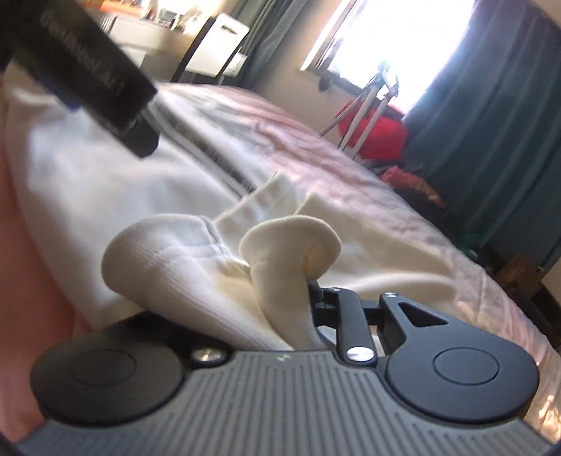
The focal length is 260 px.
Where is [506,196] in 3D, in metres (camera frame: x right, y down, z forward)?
(1.365, -0.155, 1.179)

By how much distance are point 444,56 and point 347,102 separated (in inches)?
29.76

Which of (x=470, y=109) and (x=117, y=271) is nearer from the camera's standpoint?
(x=117, y=271)

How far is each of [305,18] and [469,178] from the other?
1668mm

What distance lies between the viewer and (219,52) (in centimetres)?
124.4

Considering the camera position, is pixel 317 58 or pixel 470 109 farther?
pixel 317 58

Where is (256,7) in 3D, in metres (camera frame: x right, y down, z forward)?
(-0.240, -1.736, 1.579)

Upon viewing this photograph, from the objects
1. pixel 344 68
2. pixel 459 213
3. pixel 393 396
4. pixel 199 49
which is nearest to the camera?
pixel 393 396

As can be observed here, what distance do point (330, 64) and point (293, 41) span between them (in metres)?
0.342

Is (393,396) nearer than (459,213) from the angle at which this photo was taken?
Yes

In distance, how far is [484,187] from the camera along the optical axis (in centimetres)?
124.7

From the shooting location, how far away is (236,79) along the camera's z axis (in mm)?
1778

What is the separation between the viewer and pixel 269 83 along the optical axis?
1.809m

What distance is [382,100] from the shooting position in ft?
3.835

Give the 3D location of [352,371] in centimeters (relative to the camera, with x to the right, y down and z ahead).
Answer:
(1.6, 3.5, 5.3)

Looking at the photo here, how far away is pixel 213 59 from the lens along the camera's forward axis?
125.4 centimetres

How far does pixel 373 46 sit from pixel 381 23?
0.762ft

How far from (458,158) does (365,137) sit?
0.635 metres

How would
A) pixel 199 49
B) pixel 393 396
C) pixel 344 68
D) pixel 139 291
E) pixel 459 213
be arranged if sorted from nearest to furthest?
pixel 393 396 → pixel 139 291 → pixel 199 49 → pixel 459 213 → pixel 344 68

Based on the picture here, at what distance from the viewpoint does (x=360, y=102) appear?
3.800 ft

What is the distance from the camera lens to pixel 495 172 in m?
1.192

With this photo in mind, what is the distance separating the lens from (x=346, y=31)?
1599mm

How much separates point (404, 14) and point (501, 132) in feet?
3.723
